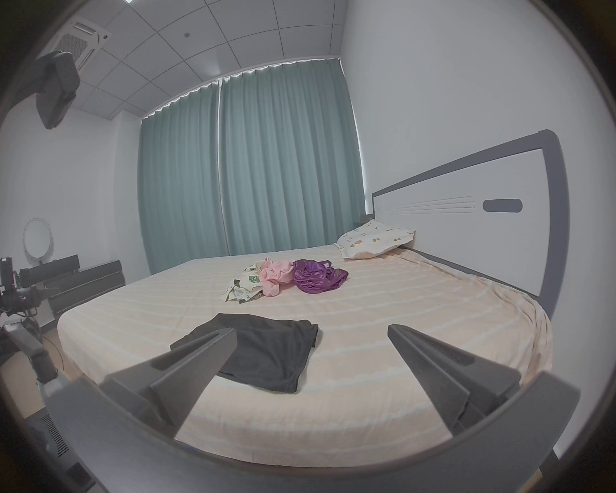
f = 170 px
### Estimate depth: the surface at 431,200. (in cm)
About 68.7 cm

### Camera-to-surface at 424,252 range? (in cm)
About 78.5 cm

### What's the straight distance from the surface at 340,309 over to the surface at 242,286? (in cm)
About 37.0 cm

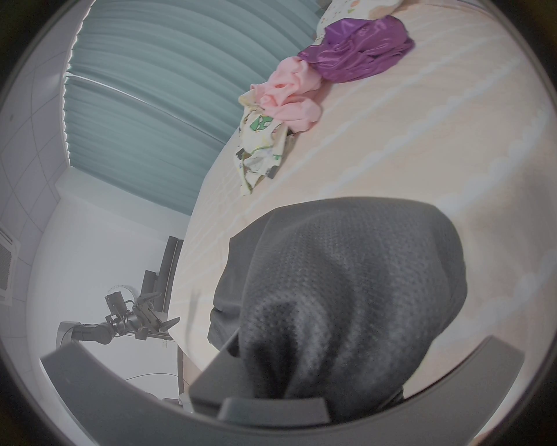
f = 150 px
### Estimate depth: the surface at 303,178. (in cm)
About 19.9 cm

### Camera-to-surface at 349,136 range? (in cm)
About 15.9 cm

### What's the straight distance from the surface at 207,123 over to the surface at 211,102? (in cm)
About 23.0 cm

